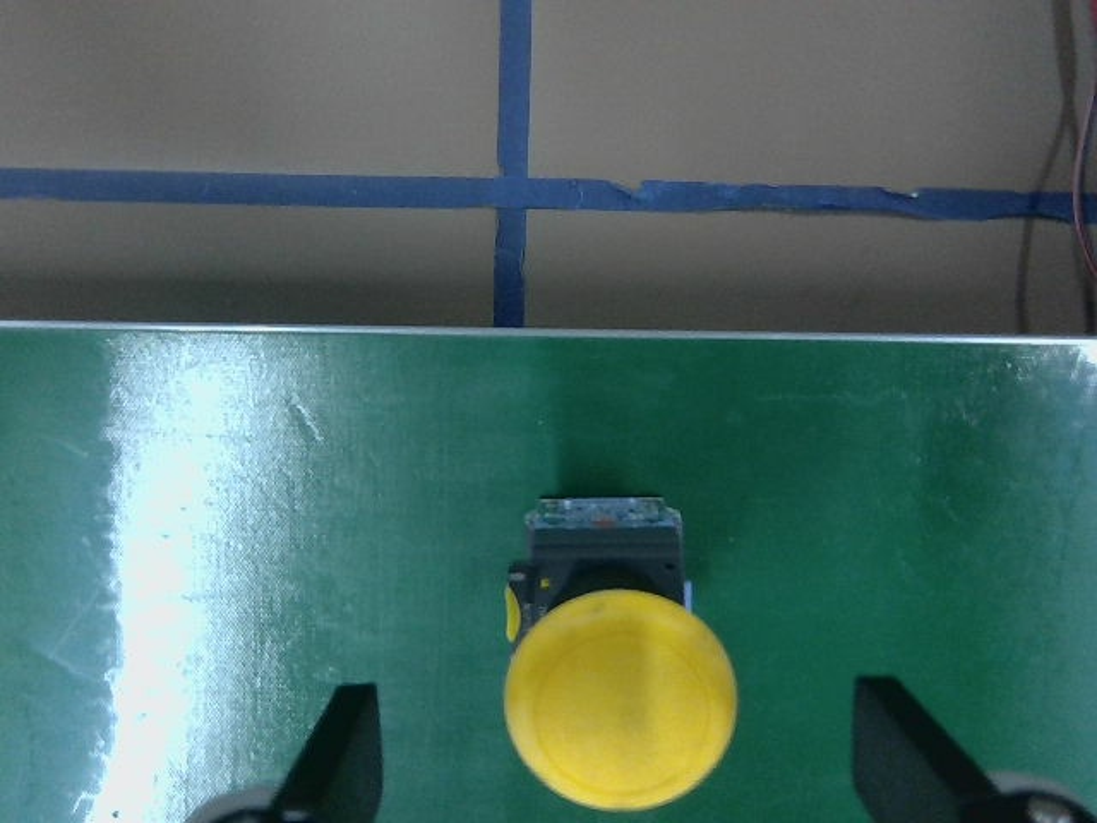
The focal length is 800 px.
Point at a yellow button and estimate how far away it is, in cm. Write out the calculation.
Pixel: (623, 702)
Edge pixels: (504, 699), (736, 699)
Size in the image = 736 − 504 = 232 px
True size ≈ 4.4 cm
Depth = focal length × true size ÷ size in the image = 800 × 4.4 ÷ 232 = 15.2 cm
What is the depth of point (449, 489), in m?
0.20
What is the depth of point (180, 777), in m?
0.21
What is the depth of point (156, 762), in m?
0.21
